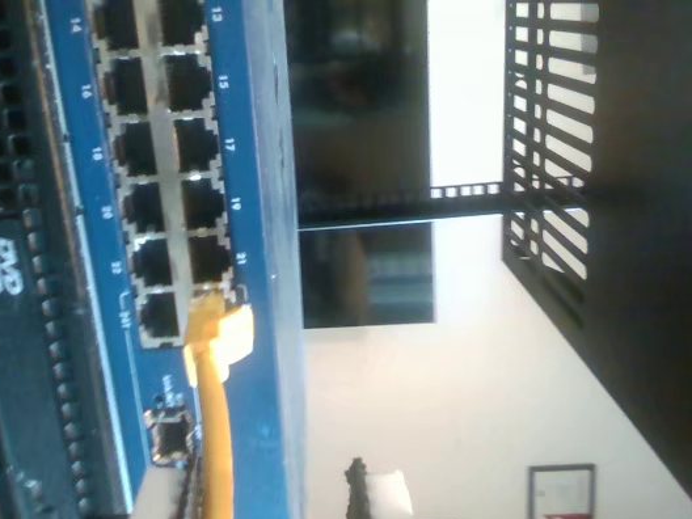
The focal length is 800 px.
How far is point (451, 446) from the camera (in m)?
3.499
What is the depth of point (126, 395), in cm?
21.1
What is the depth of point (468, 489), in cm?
360.1
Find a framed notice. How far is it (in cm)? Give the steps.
Pixel: (562, 490)
Edges: (528, 500), (594, 500)
Span in the image = 594 - 528 = 66 px
Real span ≈ 30.3 cm
Distance from the camera = focal length · real span / span in the image = 800 · 30.3 / 66 = 367.3 cm
